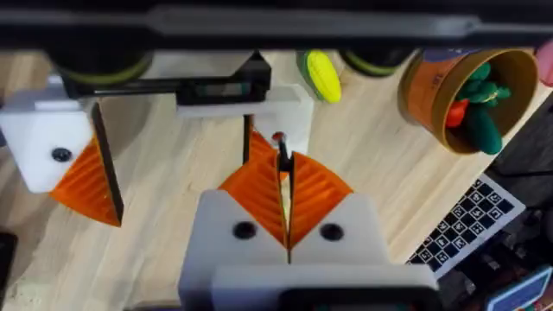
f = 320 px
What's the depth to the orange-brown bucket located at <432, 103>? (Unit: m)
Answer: Around 0.389 m.
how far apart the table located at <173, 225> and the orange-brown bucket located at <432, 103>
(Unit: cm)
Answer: 38.4 cm or so.
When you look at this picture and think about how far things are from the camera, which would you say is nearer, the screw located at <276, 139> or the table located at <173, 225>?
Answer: The screw is closer to the camera.
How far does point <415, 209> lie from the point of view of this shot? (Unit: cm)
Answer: Close to 61.1 cm.
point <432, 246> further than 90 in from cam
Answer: no
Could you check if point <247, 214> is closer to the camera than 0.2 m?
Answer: yes
